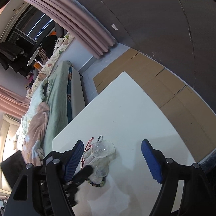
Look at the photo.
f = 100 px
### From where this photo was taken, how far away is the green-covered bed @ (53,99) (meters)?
Approximately 0.717 meters.

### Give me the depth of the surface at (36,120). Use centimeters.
Estimated at 59.5 centimeters.

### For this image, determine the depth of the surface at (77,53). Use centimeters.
It's 148.7 centimeters away.

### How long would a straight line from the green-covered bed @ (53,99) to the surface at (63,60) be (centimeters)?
About 99.8 centimeters, straight-line.

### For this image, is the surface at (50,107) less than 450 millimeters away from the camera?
No

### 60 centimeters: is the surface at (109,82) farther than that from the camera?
Yes

